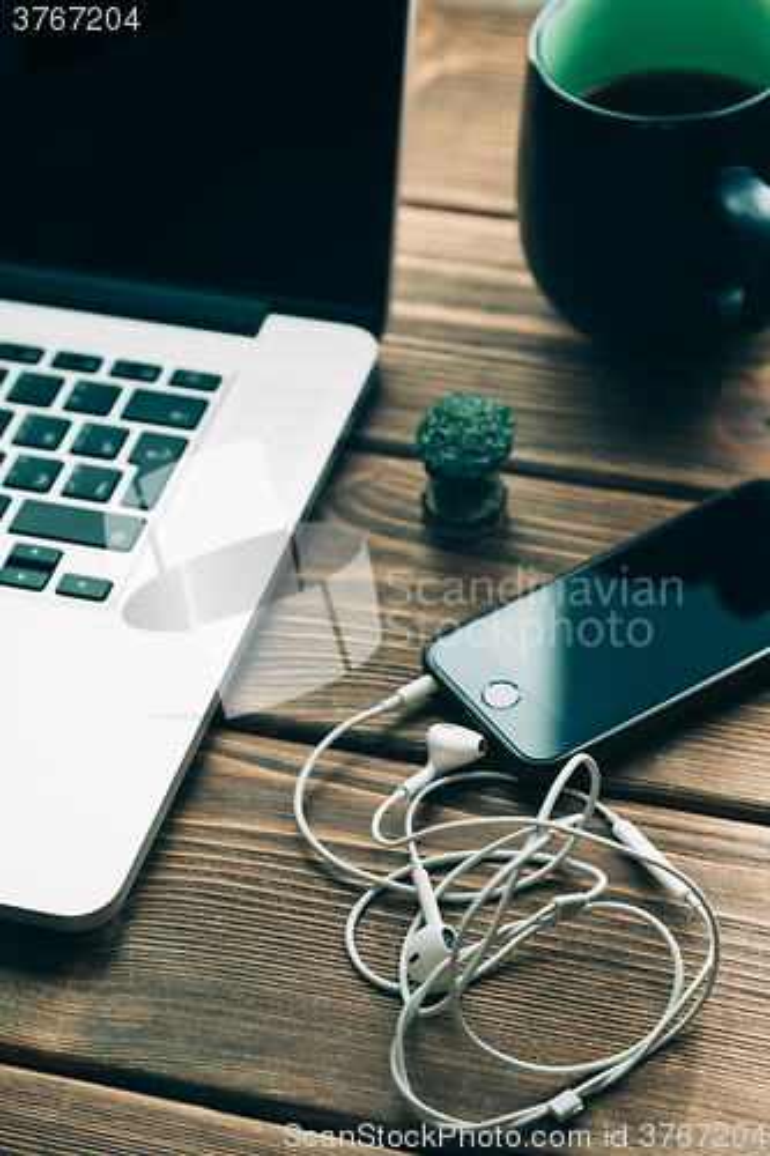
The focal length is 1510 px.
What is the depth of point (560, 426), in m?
0.533
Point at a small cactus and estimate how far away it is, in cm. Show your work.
Position in the image: (465, 463)
Edges: (461, 537), (468, 394)
Apparent size = sqrt((468 - 461)^2 + (537 - 394)^2) = 143 px
Real size: about 4.6 cm
Depth = focal length * real size / apparent size = 1510 * 4.6 / 143 = 48.6 cm
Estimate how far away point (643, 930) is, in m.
0.413
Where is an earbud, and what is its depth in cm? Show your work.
Position in the image: (428, 935)
Edges: (417, 861), (438, 986)
Apparent size = sqrt((438 - 417)^2 + (986 - 861)^2) = 127 px
Real size: about 3.4 cm
Depth = focal length * real size / apparent size = 1510 * 3.4 / 127 = 40.4 cm
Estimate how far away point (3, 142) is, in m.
0.504
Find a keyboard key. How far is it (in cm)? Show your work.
Position in the image: (77, 525)
Edges: (15, 519), (139, 532)
Apparent size = sqrt((139 - 15)^2 + (532 - 519)^2) = 125 px
Real size: about 3.8 cm
Depth = focal length * real size / apparent size = 1510 * 3.8 / 125 = 45.9 cm
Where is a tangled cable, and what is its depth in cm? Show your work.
Position in the image: (502, 937)
Edges: (336, 729), (637, 1062)
Apparent size = sqrt((637 - 336)^2 + (1062 - 729)^2) = 449 px
Real size: about 12.0 cm
Depth = focal length * real size / apparent size = 1510 * 12.0 / 449 = 40.4 cm
